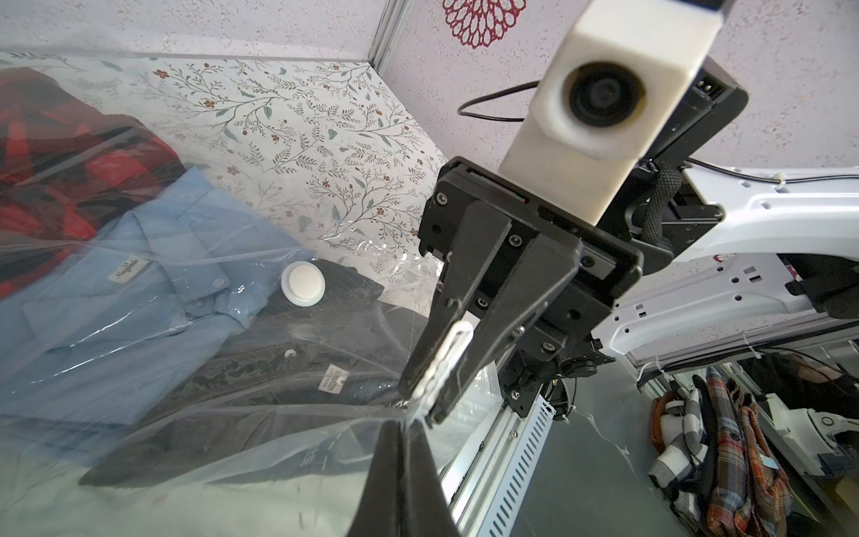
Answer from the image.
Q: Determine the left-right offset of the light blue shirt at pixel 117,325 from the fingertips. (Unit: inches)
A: Left 11.2 inches
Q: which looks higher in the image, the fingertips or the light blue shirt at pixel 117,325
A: The light blue shirt at pixel 117,325
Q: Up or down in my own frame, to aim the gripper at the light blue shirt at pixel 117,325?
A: Down
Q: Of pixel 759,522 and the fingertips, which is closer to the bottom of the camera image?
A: Pixel 759,522
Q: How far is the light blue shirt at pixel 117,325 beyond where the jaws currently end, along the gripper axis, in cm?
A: 17.5 centimetres
